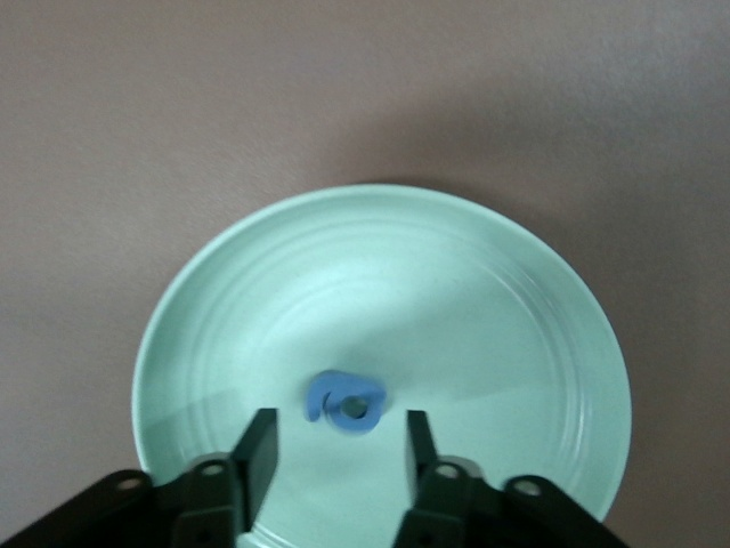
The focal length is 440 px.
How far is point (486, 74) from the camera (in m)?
0.171
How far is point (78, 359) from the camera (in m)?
0.205
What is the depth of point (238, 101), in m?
0.177
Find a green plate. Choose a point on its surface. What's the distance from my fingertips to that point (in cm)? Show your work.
Where the fingertips would meet: pixel (340, 446), depth ≈ 16.4 cm
Green plate: pixel (408, 288), depth ≈ 18.5 cm
Ahead = object depth - fingertip depth = 18.5 - 16.4 = 2.1 cm
Right of the fingertips ≈ 2.7 cm
Down from the fingertips ≈ -5.8 cm
Straight-line distance = sqrt(ahead^2 + right^2 + down^2) = sqrt(2.1^2 + 2.7^2 + (-5.8)^2) = 6.7 cm
